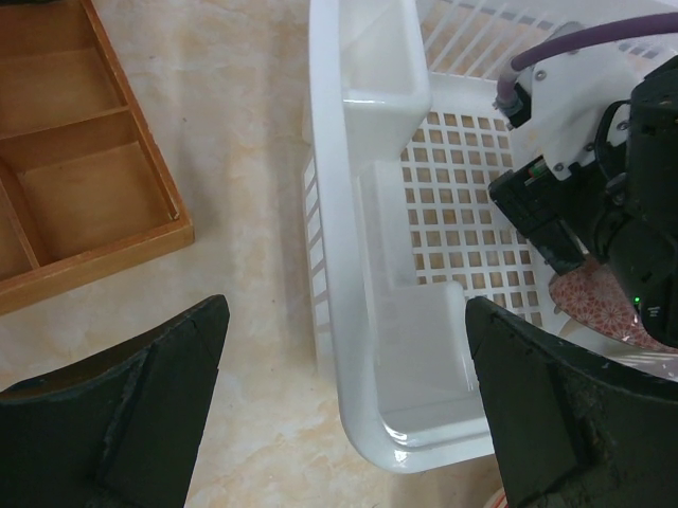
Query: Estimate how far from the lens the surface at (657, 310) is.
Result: It's 18.8 cm away.
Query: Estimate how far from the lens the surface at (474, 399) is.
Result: It's 21.1 cm away.
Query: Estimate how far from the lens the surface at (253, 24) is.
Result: It's 35.3 cm away.
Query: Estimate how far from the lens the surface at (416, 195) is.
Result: It's 36.8 cm away.
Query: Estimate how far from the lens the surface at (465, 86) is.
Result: It's 40.0 cm away.
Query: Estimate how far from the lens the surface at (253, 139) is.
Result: It's 33.2 cm away.
